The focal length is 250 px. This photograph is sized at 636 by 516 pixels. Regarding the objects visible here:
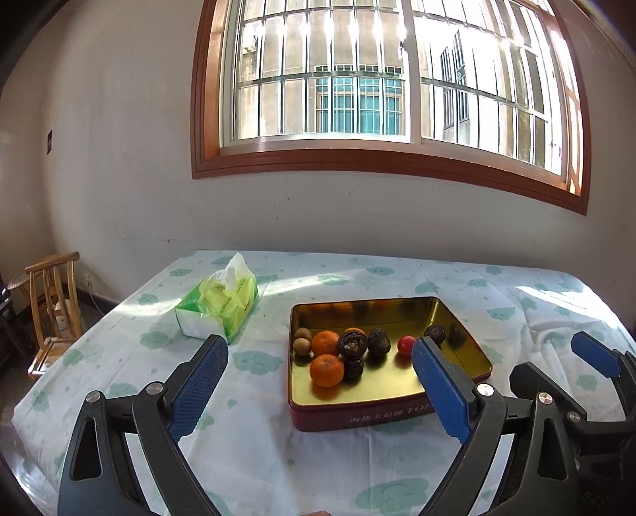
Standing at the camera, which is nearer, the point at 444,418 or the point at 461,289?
the point at 444,418

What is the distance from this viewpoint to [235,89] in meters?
0.745

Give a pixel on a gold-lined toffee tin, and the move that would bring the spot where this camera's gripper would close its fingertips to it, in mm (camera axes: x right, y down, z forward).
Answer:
(392,415), offset (76, 117, 83)

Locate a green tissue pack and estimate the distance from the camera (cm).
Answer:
[219, 308], 33.5 cm

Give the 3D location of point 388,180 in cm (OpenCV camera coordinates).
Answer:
(20.3, -25.9, 66.1)

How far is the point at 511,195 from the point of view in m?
0.583

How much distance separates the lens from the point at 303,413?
19.9 centimetres

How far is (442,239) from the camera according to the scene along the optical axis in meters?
0.697

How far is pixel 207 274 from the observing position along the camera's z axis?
54.6cm

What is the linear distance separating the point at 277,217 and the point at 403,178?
412 mm

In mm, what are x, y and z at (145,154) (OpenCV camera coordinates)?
(-738, -485, 758)

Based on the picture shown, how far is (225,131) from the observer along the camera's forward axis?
79.6cm

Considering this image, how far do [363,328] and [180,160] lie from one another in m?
0.861

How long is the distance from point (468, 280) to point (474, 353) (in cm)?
32.0

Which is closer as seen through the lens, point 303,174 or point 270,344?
point 270,344

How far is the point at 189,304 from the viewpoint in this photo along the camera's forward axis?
330 millimetres

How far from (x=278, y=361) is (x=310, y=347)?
48mm

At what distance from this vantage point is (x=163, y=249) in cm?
92.8

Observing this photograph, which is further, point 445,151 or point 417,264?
point 445,151

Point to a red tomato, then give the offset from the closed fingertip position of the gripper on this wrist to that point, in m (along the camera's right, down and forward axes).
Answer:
(406, 344), offset (0.119, 0.068, 0.177)

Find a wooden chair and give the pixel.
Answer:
(52, 310)
